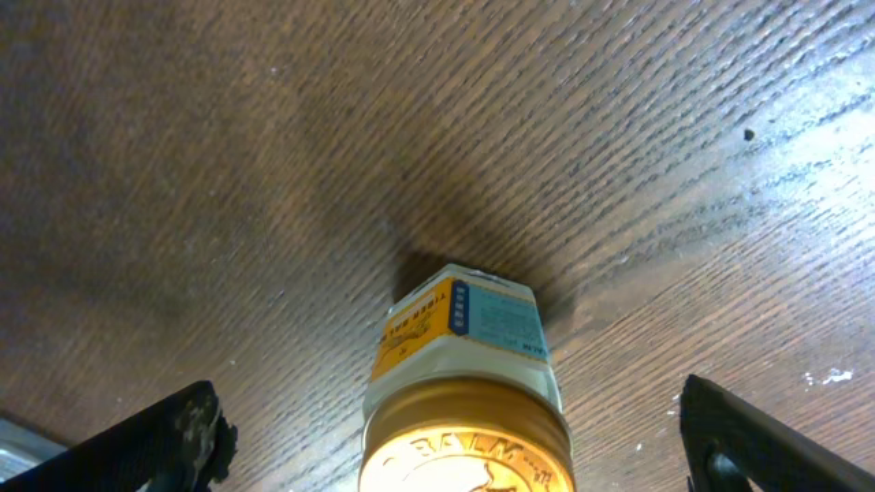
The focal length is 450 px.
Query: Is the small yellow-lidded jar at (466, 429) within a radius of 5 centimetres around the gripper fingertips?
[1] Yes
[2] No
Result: [1]
